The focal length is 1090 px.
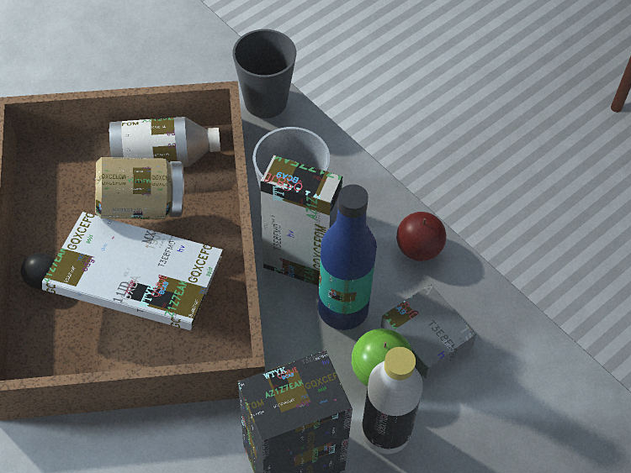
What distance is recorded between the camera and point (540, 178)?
256.0cm

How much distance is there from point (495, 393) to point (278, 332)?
0.257 meters

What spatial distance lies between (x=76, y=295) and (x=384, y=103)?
1580mm

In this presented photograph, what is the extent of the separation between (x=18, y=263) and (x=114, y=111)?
22.8 centimetres

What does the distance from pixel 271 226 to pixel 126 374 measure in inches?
9.07

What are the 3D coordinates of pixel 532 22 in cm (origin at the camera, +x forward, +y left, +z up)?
(283.1, -56.7, 56.0)

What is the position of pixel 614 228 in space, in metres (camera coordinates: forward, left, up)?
(2.489, -0.686, 0.019)

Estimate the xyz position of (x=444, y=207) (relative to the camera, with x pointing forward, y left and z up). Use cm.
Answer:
(251.0, -29.9, 6.8)

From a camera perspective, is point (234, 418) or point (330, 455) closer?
point (330, 455)

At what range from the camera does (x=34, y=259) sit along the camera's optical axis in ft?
4.130

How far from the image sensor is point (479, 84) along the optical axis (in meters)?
2.713

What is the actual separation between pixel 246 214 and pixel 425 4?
5.700 feet

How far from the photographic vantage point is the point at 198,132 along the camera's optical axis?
1352 millimetres

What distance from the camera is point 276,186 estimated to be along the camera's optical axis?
1.157 m

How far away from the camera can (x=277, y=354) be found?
1.250 metres

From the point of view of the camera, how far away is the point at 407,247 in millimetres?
1289

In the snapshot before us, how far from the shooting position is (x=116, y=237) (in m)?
1.265

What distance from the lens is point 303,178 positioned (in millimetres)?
1163

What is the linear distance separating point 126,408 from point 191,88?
1.349ft
